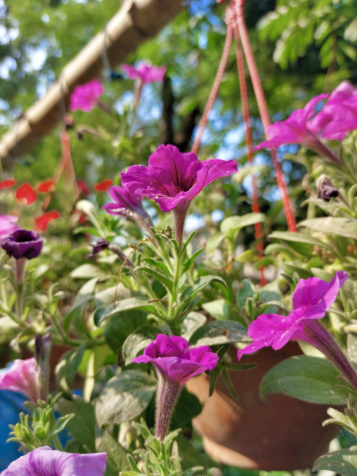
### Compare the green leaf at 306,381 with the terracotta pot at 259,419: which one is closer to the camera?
green leaf

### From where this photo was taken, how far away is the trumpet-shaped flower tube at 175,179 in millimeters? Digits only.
346

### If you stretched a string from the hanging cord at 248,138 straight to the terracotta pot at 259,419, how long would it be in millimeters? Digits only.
297

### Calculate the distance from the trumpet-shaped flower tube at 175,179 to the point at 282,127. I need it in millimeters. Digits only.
134

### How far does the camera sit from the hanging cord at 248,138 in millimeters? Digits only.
588

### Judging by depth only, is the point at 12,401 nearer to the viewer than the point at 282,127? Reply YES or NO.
NO

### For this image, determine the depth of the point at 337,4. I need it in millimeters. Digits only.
741

